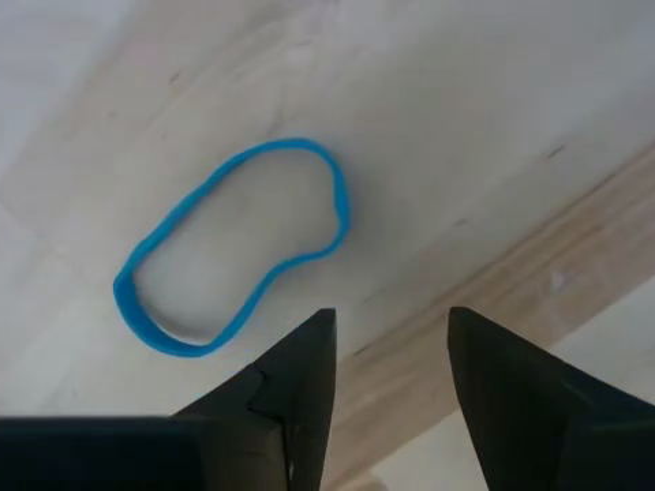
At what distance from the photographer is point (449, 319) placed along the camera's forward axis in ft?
0.343

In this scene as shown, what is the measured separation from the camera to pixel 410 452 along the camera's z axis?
0.129 m

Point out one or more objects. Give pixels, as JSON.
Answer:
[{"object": "blue rubber band", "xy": [231, 246]}]

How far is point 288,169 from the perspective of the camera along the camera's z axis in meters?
0.108

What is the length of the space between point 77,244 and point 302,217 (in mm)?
63

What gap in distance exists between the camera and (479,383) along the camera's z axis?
0.274 feet

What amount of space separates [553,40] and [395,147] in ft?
0.132

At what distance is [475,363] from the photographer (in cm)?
8.5

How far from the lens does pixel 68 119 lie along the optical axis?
0.112 m

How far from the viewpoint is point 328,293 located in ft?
0.383

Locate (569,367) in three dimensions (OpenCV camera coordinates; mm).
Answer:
(41, 20, 71)

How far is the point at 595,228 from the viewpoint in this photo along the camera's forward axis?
10.1 cm

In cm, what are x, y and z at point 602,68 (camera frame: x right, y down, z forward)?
(5.9, -3.8, 9.1)

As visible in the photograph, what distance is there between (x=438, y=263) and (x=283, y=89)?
0.184 feet

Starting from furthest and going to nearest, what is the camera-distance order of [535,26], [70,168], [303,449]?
[70,168]
[535,26]
[303,449]

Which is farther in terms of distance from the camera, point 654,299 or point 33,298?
point 33,298

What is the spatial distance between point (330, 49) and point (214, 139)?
35 mm

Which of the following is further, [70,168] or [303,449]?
[70,168]
